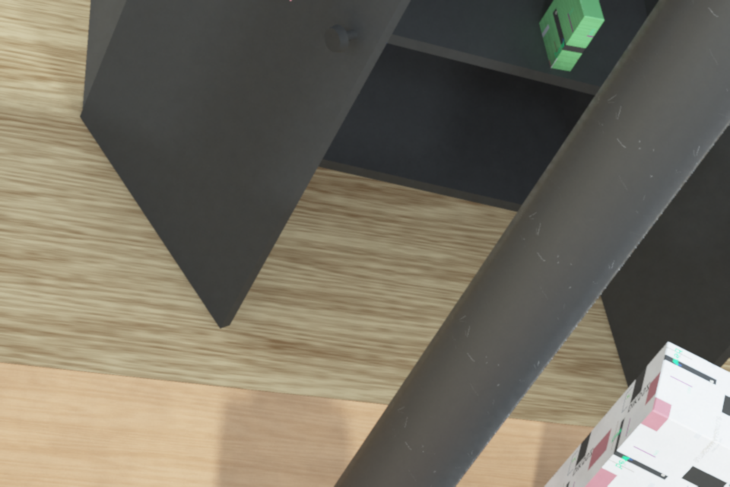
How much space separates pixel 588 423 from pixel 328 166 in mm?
456

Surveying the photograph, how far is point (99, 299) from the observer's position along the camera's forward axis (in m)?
2.181

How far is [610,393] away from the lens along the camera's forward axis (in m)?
2.386

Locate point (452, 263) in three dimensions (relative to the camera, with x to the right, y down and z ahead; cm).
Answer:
(10.9, 2.5, 241.9)

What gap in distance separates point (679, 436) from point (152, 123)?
3.518ft

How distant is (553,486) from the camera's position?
1.421m

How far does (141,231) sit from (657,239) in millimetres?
628

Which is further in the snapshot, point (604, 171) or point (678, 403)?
point (678, 403)

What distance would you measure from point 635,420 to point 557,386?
107.0 centimetres

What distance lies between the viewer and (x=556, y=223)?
2.981 feet

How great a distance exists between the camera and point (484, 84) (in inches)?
103.33

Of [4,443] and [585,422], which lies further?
[585,422]

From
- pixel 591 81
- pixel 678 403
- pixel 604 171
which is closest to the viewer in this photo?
pixel 604 171

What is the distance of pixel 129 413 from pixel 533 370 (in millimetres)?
460

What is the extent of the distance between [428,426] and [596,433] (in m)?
0.377

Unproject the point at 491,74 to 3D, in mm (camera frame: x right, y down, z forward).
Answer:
(173, -231, 2642)

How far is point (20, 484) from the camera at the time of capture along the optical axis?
4.258 feet

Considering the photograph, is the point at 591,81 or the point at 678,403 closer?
the point at 678,403

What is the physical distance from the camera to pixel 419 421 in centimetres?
102.8

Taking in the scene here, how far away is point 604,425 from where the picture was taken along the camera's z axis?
136.4cm

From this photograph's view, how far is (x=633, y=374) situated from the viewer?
238.9cm

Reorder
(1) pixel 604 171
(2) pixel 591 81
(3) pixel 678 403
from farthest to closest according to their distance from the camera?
(2) pixel 591 81
(3) pixel 678 403
(1) pixel 604 171

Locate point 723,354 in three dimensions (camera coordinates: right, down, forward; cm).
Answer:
(41.2, 12.8, 221.9)
